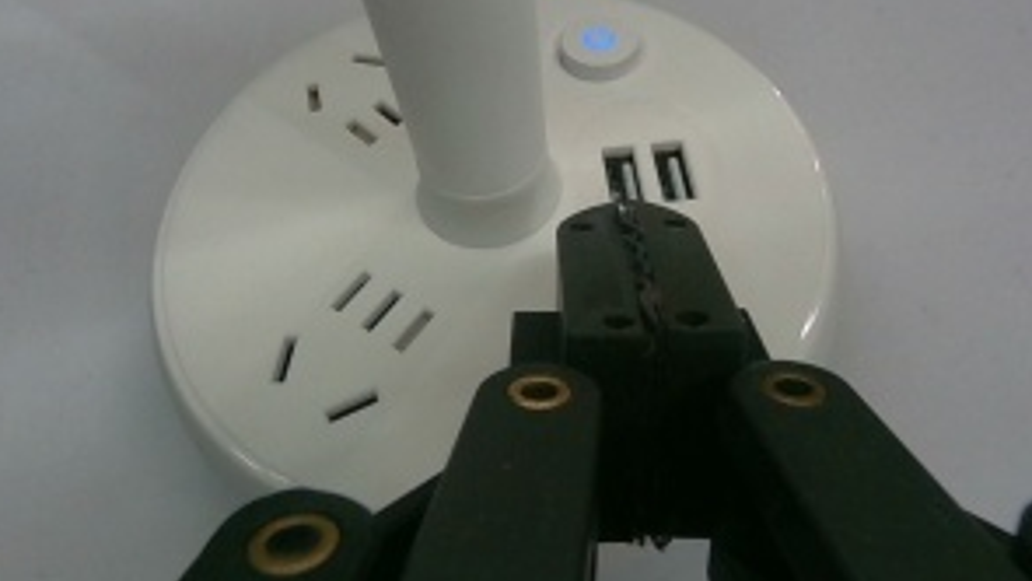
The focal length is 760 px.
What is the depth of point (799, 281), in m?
0.116
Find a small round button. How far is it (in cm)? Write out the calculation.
Pixel: (596, 43)
Edge pixels: (561, 49), (638, 49)
Apparent span = 638 - 561 = 77 px
True span ≈ 1.5 cm
Depth = focal length · true span / apparent span = 760 · 1.5 / 77 = 14.8 cm
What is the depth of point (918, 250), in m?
0.153
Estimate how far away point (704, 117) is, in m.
0.136
